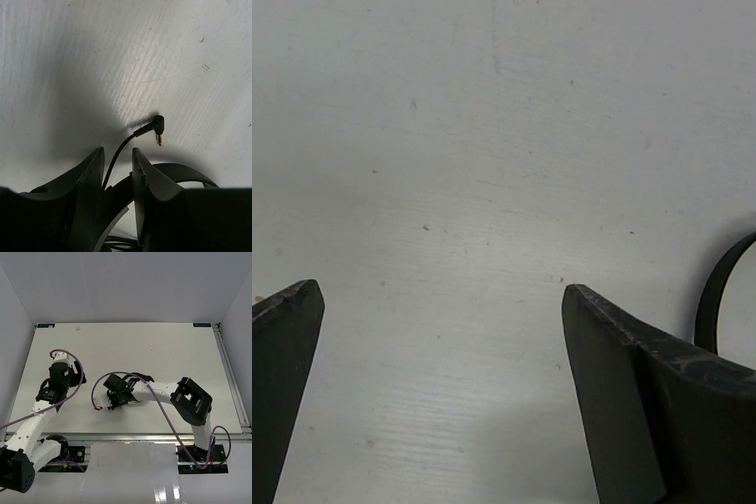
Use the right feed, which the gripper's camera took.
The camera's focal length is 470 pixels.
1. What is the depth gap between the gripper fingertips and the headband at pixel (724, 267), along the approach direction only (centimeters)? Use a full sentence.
The along-axis distance from the fingertips to the headband at pixel (724, 267) works out to 10.7 centimeters.
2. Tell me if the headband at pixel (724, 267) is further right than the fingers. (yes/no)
Yes.
